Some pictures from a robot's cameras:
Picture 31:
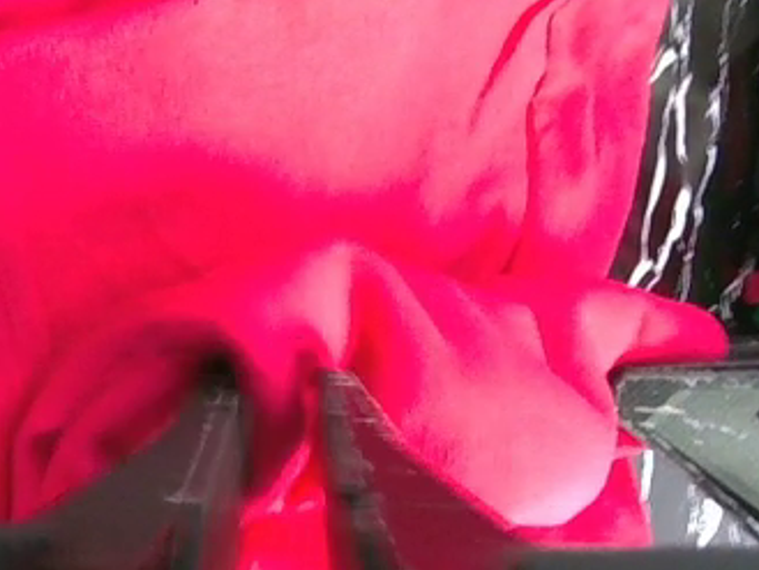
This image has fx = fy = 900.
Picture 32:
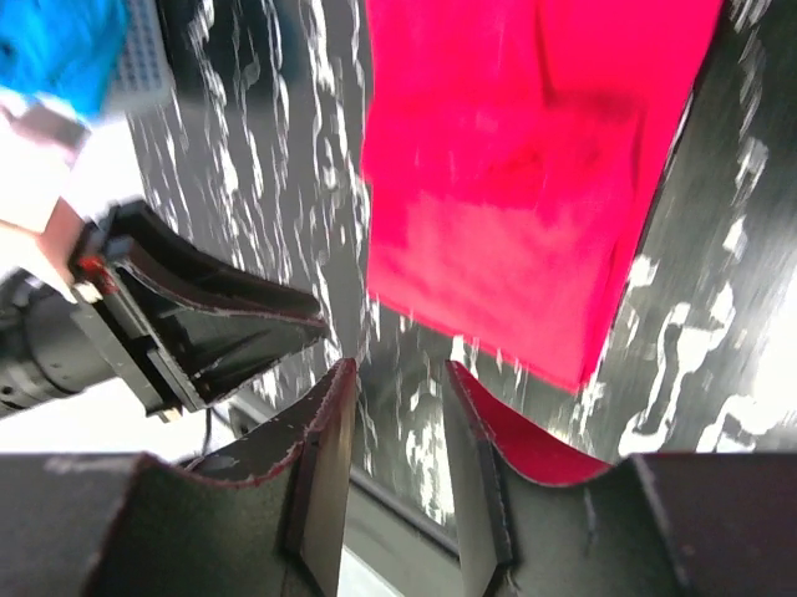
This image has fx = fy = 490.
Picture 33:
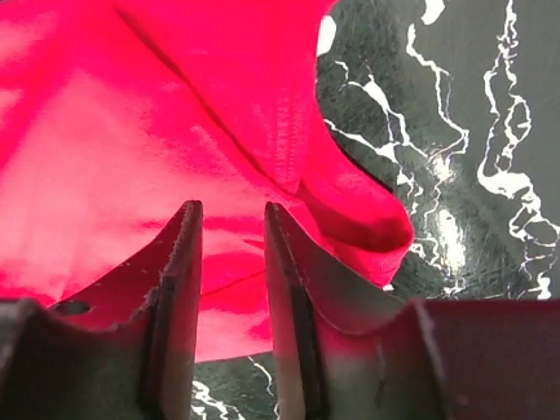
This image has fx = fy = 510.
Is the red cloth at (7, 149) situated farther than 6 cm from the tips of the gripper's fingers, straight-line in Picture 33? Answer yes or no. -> yes
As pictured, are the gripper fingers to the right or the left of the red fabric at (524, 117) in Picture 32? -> left
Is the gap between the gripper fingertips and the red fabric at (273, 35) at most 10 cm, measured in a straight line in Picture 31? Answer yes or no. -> yes
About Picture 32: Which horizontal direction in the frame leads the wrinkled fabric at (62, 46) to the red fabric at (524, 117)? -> right
